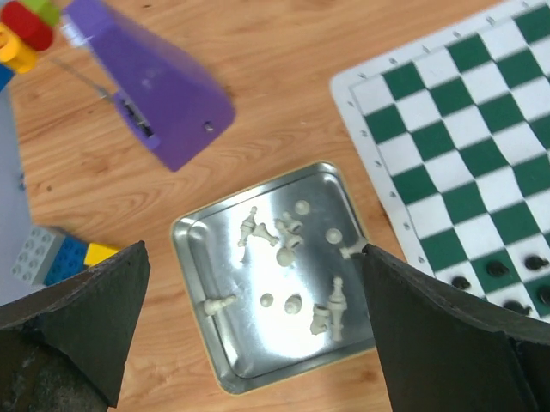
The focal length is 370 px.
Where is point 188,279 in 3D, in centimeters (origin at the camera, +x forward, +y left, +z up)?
(36.9, 8.7, -7.4)

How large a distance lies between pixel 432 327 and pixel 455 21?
17.06 inches

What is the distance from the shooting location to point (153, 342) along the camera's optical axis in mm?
412

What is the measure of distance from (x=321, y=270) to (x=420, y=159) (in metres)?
0.159

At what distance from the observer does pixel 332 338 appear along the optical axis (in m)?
0.379

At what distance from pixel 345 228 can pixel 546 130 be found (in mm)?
228

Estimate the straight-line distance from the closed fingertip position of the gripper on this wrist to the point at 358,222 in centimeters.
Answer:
24.6

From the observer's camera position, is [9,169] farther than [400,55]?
Yes

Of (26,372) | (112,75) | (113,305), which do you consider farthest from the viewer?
(112,75)

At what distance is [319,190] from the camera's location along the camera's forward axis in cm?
40.2

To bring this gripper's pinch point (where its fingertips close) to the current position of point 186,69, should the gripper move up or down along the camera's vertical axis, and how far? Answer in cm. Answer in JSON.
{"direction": "up", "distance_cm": 14.7}

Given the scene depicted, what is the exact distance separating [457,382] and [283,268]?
1.045 ft

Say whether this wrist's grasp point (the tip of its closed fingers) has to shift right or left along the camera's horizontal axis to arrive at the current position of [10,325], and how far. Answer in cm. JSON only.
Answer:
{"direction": "left", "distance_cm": 4.2}

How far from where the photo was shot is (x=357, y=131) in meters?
0.415

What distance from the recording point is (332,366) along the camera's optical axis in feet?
1.259

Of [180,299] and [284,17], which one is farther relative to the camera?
[284,17]

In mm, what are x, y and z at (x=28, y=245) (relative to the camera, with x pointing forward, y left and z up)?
(406, 280, -45)

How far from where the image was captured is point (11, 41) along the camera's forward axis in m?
0.458

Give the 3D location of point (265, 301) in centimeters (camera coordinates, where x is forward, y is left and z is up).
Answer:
(39.1, 1.1, -10.1)

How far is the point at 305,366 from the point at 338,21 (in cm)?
38.6

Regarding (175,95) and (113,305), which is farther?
(175,95)

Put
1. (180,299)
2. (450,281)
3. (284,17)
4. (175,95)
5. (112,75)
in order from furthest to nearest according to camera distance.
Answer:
(284,17) → (180,299) → (450,281) → (175,95) → (112,75)

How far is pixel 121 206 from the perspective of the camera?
1.444 feet

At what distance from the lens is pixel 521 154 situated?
389 millimetres

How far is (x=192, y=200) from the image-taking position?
43.0 centimetres

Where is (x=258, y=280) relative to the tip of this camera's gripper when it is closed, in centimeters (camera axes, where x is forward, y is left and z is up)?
(24.9, 1.0, -6.1)

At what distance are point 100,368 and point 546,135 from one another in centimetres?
45.0
